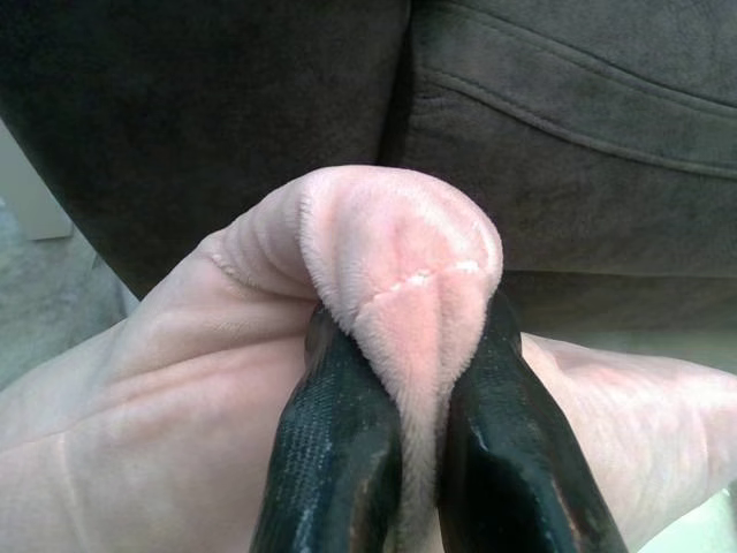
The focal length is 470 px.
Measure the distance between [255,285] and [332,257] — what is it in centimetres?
4.3

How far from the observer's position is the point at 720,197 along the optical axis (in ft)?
1.055

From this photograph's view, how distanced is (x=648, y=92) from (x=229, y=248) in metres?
0.266

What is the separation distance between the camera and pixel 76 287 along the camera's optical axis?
0.590 m

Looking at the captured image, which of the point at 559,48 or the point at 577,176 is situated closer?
the point at 559,48

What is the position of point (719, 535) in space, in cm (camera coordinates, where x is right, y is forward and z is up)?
(37.4, 49.6, -28.0)

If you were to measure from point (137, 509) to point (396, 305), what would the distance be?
0.095 metres

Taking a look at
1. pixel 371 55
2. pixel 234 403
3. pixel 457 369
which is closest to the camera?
pixel 457 369

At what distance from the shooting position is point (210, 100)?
23.7cm

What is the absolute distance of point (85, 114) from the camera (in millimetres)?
233

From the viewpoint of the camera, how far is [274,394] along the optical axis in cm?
10.7

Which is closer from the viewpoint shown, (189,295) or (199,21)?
(189,295)

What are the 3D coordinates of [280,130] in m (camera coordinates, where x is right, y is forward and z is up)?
(-0.051, 0.258, 0.080)

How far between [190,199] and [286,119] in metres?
0.081

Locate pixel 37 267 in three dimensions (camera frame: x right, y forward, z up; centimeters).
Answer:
(-43.4, 59.8, 0.9)

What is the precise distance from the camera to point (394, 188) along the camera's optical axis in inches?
2.96

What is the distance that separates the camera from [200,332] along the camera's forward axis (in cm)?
11.3

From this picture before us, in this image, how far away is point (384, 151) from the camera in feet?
0.891

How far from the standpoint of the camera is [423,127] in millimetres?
254

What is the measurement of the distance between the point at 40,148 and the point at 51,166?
0.013 metres

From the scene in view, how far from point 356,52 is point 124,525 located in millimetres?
220

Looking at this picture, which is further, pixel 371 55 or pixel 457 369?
pixel 371 55

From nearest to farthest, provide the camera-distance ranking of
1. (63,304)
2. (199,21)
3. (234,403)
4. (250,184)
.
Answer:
(234,403) < (199,21) < (250,184) < (63,304)
